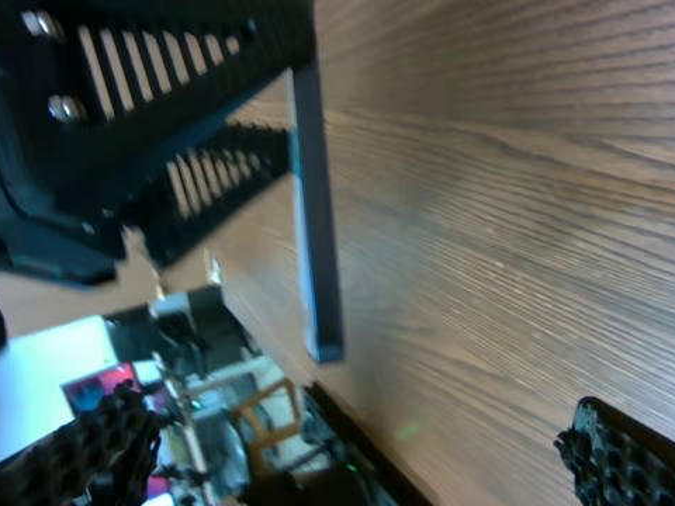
**Question:** Which is the far one, the surface at [356, 471] or the surface at [467, 249]?
a: the surface at [356, 471]
b: the surface at [467, 249]
**Answer:** a

**Question:** depth of the surface at [130, 440]
a: 18.7 centimeters
b: 8.5 centimeters
c: 40.9 centimeters
d: 3.9 centimeters
**Answer:** b

**Question:** Estimate the camera's range to the surface at [304, 432].
a: 61.5 centimeters
b: 33.0 centimeters
**Answer:** a

**Question:** Depth-wise, which is further back, the surface at [321, 423] or the surface at [446, 197]?
a: the surface at [321, 423]
b: the surface at [446, 197]
**Answer:** a

